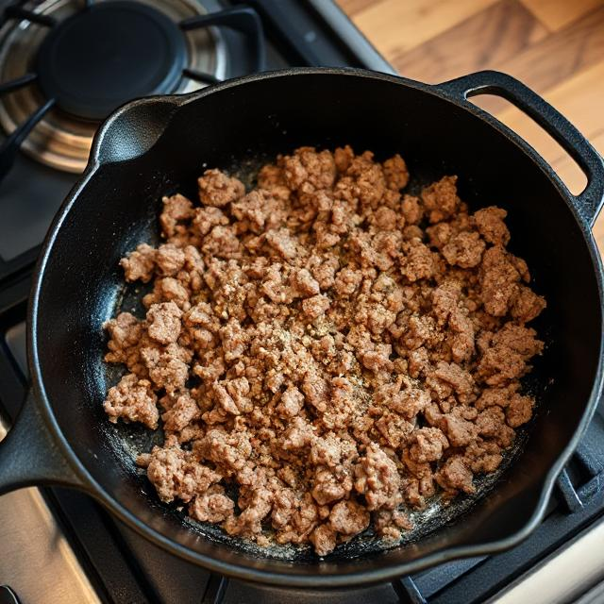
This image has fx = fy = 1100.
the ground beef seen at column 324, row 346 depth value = 0.490 metres.
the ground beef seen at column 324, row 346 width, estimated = 0.200 metres.
